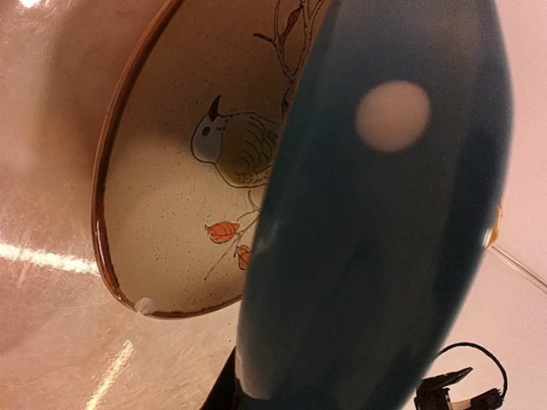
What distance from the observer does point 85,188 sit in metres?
0.094

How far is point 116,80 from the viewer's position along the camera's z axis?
0.270 feet

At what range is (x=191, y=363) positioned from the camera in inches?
10.30

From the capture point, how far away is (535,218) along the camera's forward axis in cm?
54.3

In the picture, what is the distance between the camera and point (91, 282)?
0.382ft

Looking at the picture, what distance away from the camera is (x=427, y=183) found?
5.5cm

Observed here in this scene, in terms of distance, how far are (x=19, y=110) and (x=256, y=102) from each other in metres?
0.091

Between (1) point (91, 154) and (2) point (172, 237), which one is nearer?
(1) point (91, 154)

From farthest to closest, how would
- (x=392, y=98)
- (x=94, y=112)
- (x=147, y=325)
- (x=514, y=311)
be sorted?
(x=514, y=311) > (x=147, y=325) > (x=94, y=112) > (x=392, y=98)

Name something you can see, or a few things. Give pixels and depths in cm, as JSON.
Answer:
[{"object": "cream plate", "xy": [179, 196], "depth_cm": 11.9}, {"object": "blue plate", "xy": [385, 239], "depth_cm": 5.6}]

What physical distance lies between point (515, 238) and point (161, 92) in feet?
3.144

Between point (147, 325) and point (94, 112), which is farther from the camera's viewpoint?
point (147, 325)

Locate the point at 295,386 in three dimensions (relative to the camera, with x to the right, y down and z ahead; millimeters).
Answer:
(5, 42, 61)

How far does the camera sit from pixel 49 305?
0.333ft

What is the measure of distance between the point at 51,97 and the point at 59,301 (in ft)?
0.291

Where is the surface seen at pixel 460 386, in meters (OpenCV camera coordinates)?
(0.595, 0.580, 0.717)

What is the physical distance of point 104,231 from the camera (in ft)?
0.250

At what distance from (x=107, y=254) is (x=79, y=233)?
31 millimetres
